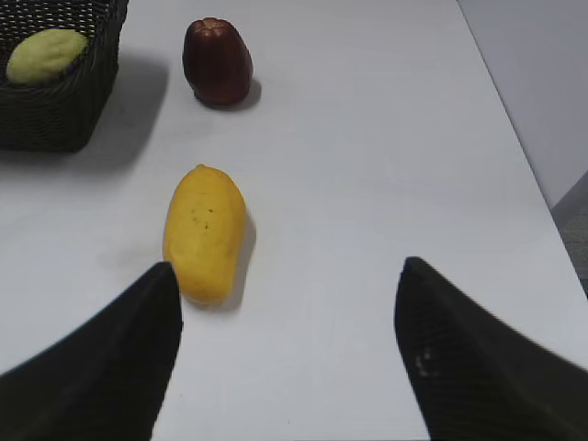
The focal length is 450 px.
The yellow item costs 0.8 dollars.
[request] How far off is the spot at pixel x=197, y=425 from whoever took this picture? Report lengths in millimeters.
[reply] 308
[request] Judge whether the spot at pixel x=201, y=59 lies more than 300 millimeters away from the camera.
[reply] yes
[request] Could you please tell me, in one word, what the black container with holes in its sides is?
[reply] Basket
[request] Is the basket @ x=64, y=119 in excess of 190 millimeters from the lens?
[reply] yes
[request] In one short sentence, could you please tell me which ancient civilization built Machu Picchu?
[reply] The Inca civilization built Machu Picchu.
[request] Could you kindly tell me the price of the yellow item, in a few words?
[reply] 0.8 dollars
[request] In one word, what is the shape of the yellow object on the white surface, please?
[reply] Oval
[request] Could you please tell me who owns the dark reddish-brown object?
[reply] Can't tell from the photo
